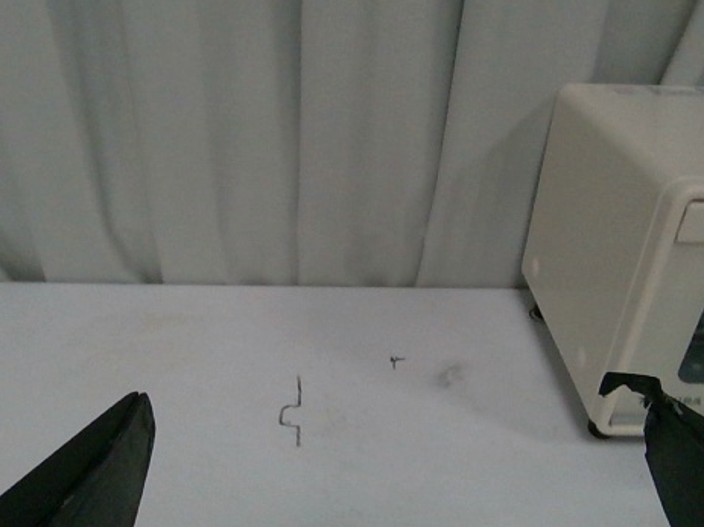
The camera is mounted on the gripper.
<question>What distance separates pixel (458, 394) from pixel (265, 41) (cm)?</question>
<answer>About 30.2 cm</answer>
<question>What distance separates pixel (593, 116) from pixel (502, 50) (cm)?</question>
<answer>About 8.5 cm</answer>
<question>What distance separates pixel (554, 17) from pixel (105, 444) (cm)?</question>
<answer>About 44.7 cm</answer>
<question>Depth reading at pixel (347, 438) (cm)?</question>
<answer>About 42.6 cm</answer>
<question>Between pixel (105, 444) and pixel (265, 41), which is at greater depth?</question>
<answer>Pixel (265, 41)</answer>
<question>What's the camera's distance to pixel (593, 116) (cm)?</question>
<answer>About 41.4 cm</answer>
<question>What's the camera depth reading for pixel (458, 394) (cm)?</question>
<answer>About 46.8 cm</answer>
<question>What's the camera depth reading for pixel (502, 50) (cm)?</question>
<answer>About 45.0 cm</answer>
